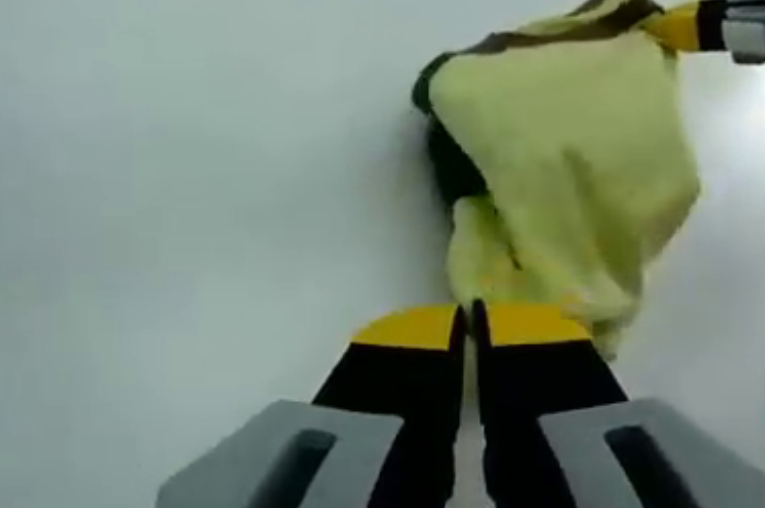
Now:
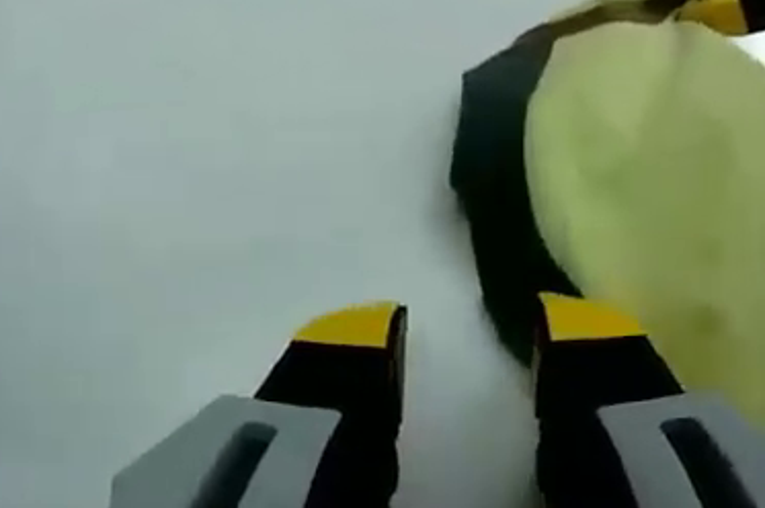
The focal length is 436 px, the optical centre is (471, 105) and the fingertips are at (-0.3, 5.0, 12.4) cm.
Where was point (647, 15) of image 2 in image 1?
[606, 37]
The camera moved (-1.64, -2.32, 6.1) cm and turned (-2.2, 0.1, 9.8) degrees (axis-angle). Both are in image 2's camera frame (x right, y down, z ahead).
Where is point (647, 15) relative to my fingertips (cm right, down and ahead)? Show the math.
Same point in image 1: (606, 37)
Lens distortion: too large to triangulate
Depth by eye ≈ 24.2 cm
Right of the camera ≈ 10.5 cm
Down from the camera ≈ -5.4 cm
Offset = (right, down, depth) - fingertips = (10.5, -5.4, 24.2) - (-0.3, 5.0, 12.4) = (10.8, -10.4, 11.8) cm
Is that point where the fingertips would close? no
